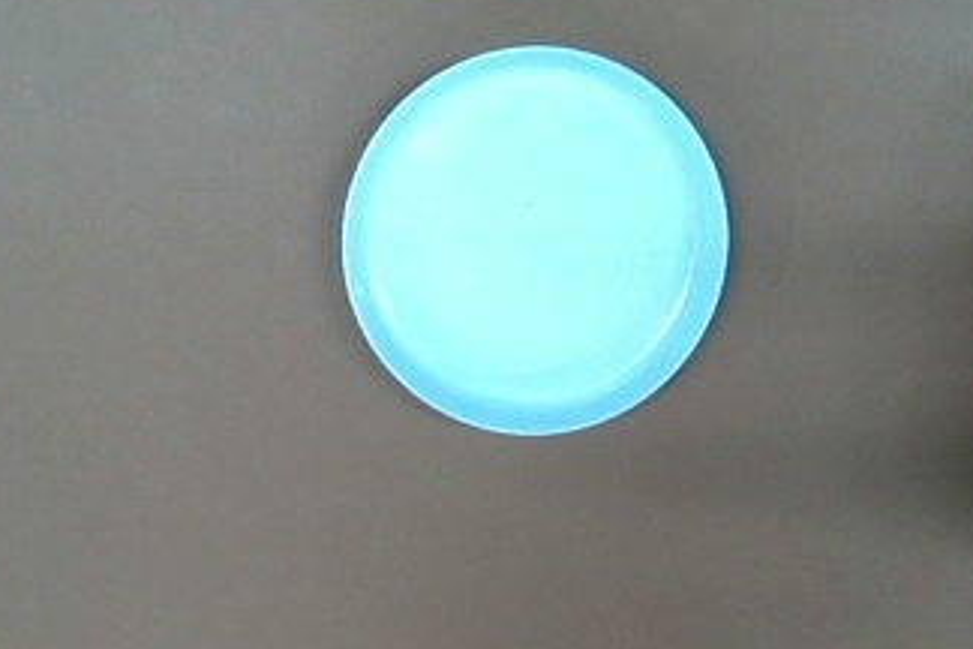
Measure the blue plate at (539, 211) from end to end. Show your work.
Physical size: about 18.3 cm
Opposite edges: (536, 49), (536, 434)
Size in the image = 434 - 49 = 385 px
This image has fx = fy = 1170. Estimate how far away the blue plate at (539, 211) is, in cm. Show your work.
Depth = focal length * physical size / size in the image = 1170 * 18.3 / 385 = 55.6 cm
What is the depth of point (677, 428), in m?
0.598
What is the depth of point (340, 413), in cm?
60.1
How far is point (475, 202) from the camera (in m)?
0.566
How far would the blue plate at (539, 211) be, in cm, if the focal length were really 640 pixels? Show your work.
Depth = focal length * physical size / size in the image = 640 * 18.3 / 385 = 30.4 cm
